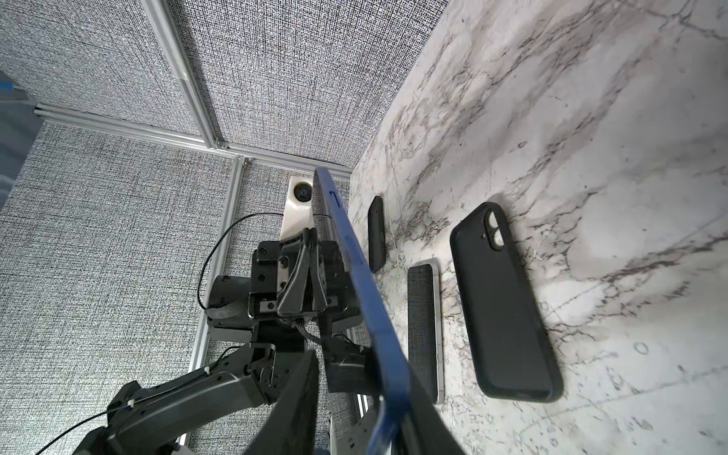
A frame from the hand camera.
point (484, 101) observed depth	28.0 centimetres
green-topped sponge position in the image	No green-topped sponge visible
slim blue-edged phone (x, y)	(355, 276)
